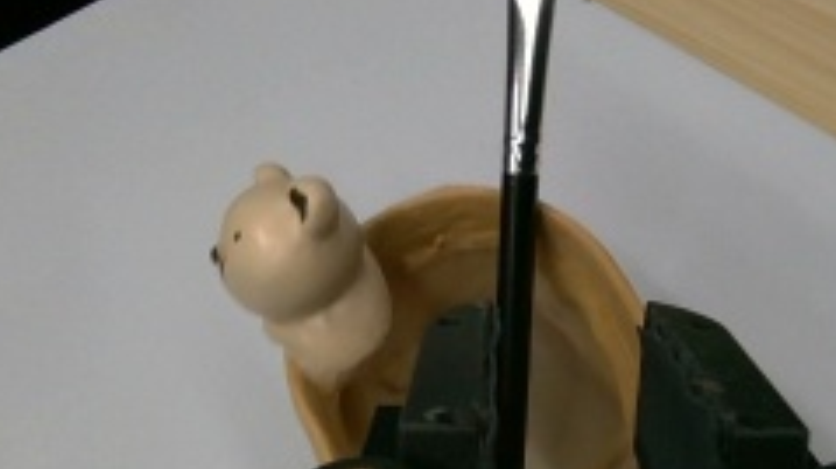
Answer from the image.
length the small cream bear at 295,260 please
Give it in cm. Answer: It measures roughly 3.6 cm.
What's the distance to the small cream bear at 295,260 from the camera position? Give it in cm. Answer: It's roughly 13.0 cm from the lens.
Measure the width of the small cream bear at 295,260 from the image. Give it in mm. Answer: Best guess: 24 mm.
